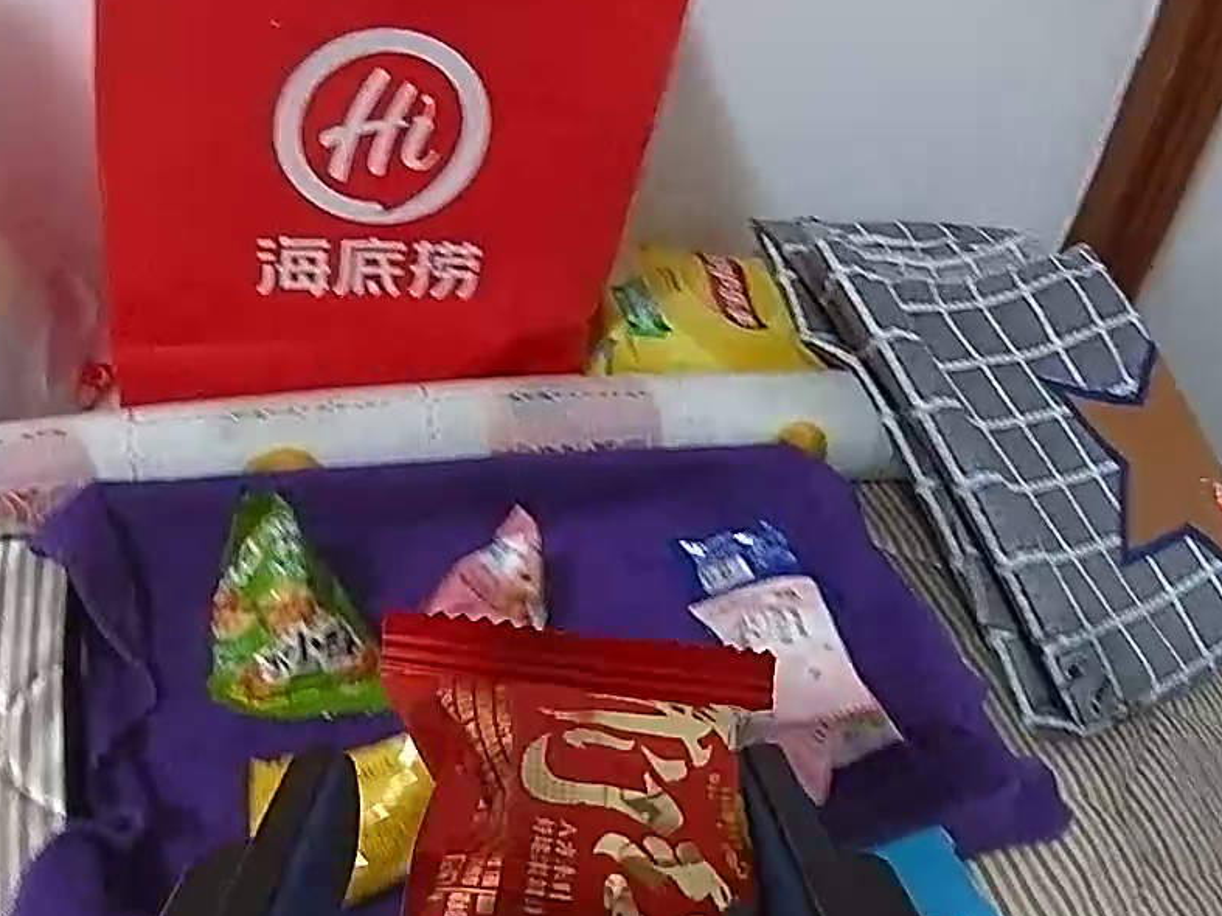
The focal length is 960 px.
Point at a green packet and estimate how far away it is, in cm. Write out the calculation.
Location: (291, 648)
Edges: (298, 519), (298, 718)
Apparent span = 718 - 519 = 199 px
Actual span ≈ 6.9 cm
Depth = focal length * actual span / apparent span = 960 * 6.9 / 199 = 33.3 cm
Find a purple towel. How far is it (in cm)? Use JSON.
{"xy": [162, 759], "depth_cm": 30.0}
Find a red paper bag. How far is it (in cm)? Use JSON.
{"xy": [385, 58], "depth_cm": 32.5}
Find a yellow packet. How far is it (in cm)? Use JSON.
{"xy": [395, 780], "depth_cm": 26.0}
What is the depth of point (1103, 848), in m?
0.35
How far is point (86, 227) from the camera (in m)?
0.43
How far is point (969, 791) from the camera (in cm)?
32.4
